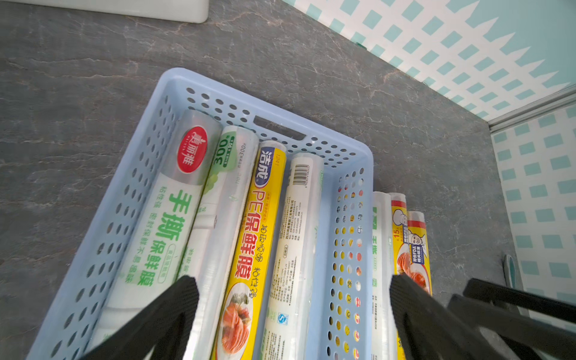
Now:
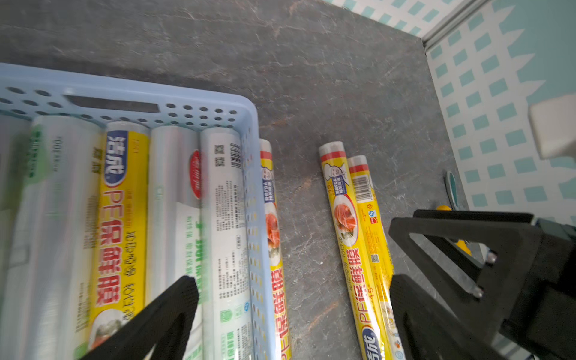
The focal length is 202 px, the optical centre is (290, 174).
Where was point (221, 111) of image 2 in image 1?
[345, 151]
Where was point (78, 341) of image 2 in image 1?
[219, 300]
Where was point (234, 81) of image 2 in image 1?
[337, 125]
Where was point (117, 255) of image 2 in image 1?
[253, 241]
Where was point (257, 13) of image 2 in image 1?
[360, 76]
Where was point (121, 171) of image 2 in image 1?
[265, 177]
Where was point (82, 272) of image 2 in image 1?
[230, 247]
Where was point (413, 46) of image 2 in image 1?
[480, 128]
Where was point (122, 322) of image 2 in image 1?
[248, 298]
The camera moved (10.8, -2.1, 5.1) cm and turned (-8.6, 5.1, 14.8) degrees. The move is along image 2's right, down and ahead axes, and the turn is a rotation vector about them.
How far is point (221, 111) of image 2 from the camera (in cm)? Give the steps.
Match in image 1: (345, 151)
Lens distortion: small
Without the rotation = (345, 151) rotated by (8.6, -5.1, -14.8) degrees = (316, 109)
Disparity in x = 316 - 221 = 95 px
Pixels from centre = 316 - 290 = 26 px
Depth = (focal length * move right - pixels from centre * move ahead) / disparity = (202 * 10.8 - 26 * 5.1) / 95 = (2181.6 - 132.6) / 95 = 2049 / 95 = 21.6 cm
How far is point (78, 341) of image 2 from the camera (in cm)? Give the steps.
Match in image 1: (219, 300)
Lens distortion: small, but non-square pixels can throw off triangulation
Depth ~ 16.0 cm
